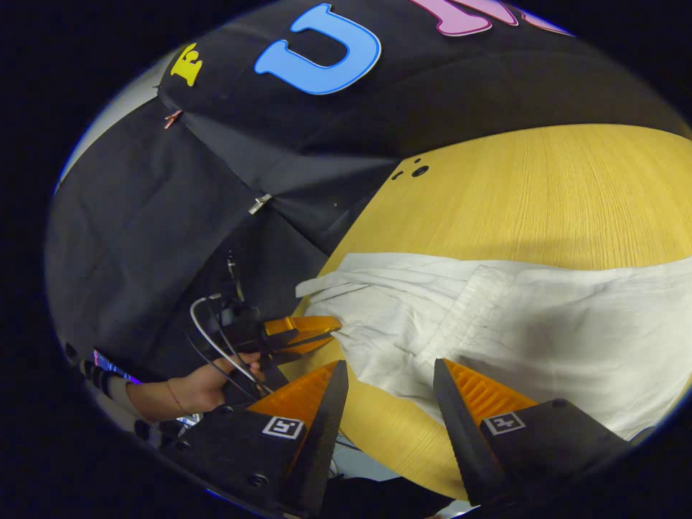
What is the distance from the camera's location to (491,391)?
83mm

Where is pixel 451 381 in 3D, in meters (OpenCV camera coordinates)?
(0.056, 0.079, 0.103)

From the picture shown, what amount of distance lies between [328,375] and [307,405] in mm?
34

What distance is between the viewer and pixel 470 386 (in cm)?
9.2

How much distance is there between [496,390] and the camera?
8.1cm

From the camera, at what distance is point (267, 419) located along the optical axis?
6.8 centimetres

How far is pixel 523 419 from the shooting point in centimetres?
4.8

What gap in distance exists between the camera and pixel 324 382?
0.114m

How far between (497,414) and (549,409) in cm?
2.5

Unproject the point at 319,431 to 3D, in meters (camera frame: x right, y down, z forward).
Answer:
(-0.015, 0.079, 0.069)

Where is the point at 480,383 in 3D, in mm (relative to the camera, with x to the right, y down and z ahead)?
(70, 77, 93)

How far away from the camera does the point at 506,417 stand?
5.3 cm

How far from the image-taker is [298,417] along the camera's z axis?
8.0 centimetres

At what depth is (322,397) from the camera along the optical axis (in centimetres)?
9.8
